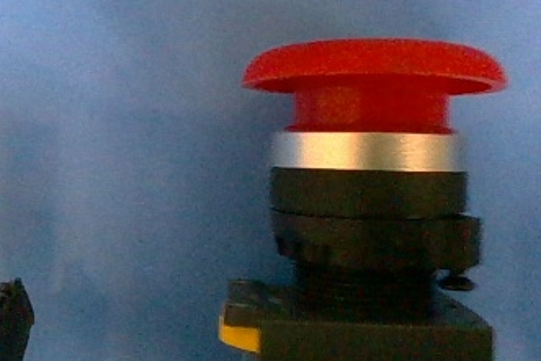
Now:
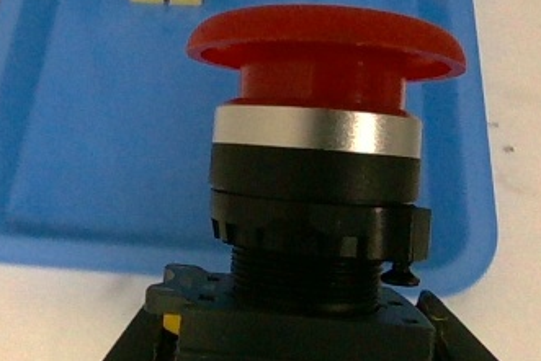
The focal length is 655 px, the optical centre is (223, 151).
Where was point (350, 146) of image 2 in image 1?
moved
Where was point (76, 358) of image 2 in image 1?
out of view
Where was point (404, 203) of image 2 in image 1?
on the gripper
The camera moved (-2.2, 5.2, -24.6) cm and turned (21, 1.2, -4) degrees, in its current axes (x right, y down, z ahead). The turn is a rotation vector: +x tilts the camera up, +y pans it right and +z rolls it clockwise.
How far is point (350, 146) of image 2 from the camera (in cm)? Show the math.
In image 1: it moved, so can't triangulate
Depth by eye ≈ 8.2 cm
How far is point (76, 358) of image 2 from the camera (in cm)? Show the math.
In image 1: out of view, so can't triangulate
Depth by eye ≈ 30.4 cm
